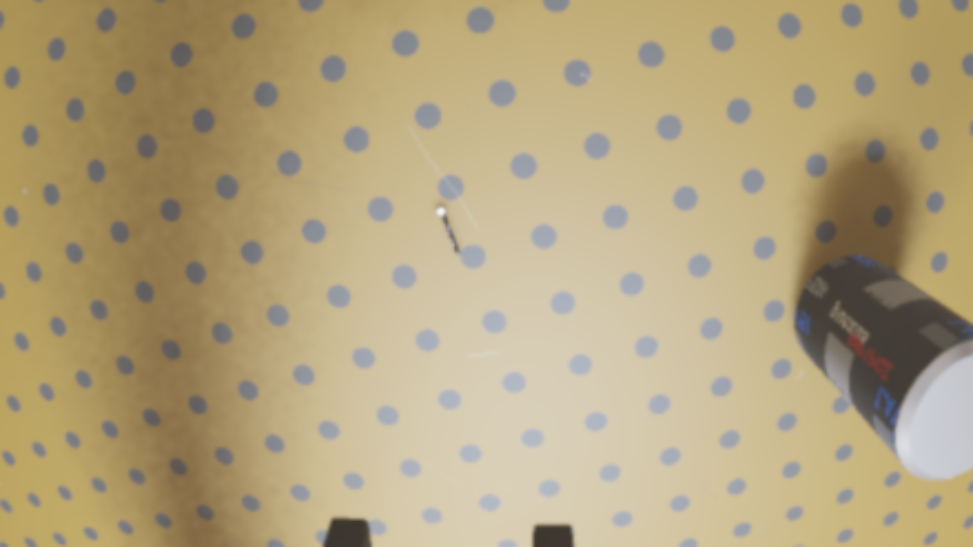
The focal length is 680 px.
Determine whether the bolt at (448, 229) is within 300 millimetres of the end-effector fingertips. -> Yes.
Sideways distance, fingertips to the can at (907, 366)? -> 16.7 centimetres right.
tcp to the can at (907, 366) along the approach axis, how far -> Around 11.1 centimetres.
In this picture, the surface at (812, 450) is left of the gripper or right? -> Right.
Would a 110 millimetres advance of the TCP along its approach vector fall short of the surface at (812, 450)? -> Yes.
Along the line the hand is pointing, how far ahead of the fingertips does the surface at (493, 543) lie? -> Around 21.0 centimetres.
